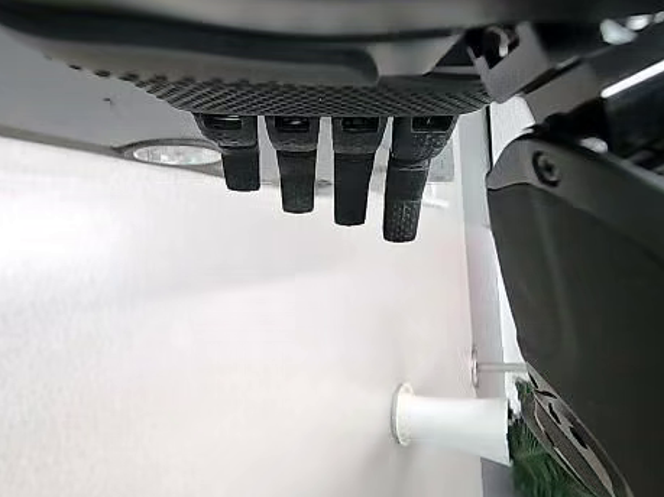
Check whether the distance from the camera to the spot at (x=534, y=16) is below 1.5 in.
Nope
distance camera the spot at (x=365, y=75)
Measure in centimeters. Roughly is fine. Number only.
6
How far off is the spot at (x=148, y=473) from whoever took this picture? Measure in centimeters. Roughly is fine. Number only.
80
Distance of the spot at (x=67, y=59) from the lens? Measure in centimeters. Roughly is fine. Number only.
6
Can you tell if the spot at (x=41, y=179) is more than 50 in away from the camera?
Nope
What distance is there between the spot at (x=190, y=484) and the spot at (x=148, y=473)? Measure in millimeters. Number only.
121
